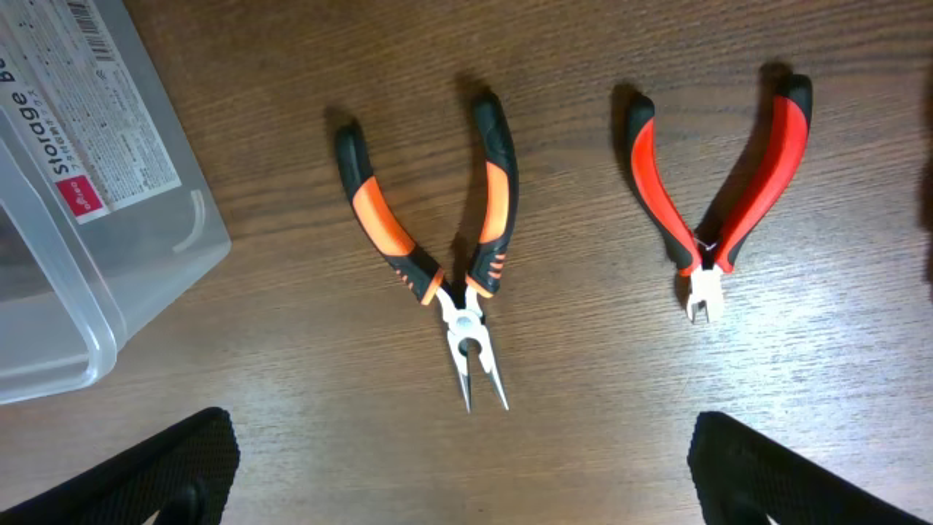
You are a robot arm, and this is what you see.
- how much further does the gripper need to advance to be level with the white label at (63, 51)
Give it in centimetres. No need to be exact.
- 11cm along the approach axis.
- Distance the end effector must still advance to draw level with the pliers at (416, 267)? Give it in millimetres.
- 130mm from the fingertips.
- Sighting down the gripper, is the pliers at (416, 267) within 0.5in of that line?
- no
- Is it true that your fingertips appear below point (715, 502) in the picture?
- No.
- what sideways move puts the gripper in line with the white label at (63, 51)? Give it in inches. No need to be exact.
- 6in to the left, approximately.
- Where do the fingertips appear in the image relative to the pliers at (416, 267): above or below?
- The fingertips appear below the pliers at (416, 267) in the image.
